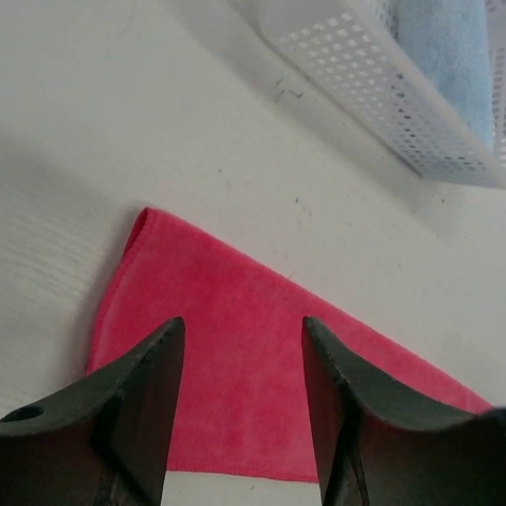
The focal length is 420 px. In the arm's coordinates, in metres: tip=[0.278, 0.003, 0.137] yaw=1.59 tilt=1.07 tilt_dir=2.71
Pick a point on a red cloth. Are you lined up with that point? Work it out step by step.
Red cloth: at (242, 425)
Going straight down, the gripper lands at: (120, 305)
Error right in the picture ≈ 0.090 m
Error up in the picture ≈ -0.088 m
Picture right, in the arm's axes = (cos(yaw), sin(yaw)) = (cos(1.59), sin(1.59)) = (-0.019, 1.000)
Picture up, in the arm's axes = (-sin(yaw), cos(yaw)) = (-1.000, -0.019)
Move = error right * picture right + error up * picture up = 0.090 * (-0.019, 1.000) + (-0.088) * (-1.000, -0.019) = (0.086, 0.092) m
New position = tip + move = (0.278, 0.003) + (0.086, 0.092) = (0.364, 0.095) m
Distance to move = sqrt(0.086^2 + 0.092^2) = 0.126 m
Lined up (within 0.02 m)? 0.126 >= 0.02, so no
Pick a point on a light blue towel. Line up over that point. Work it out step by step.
Light blue towel: at (443, 24)
Going straight down, the gripper lands at: (120, 305)
Error right in the picture ≈ 0.287 m
Error up in the picture ≈ 0.264 m
Picture right, in the arm's axes = (cos(yaw), sin(yaw)) = (cos(1.59), sin(1.59)) = (-0.019, 1.000)
Picture up, in the arm's axes = (-sin(yaw), cos(yaw)) = (-1.000, -0.019)
Move = error right * picture right + error up * picture up = 0.287 * (-0.019, 1.000) + 0.264 * (-1.000, -0.019) = (-0.269, 0.282) m
New position = tip + move = (0.278, 0.003) + (-0.269, 0.282) = (0.009, 0.285) m
Distance to move = sqrt((-0.269)^2 + 0.282^2) = 0.390 m
Lined up already (within 0.02 m)? 0.390 >= 0.02, so no
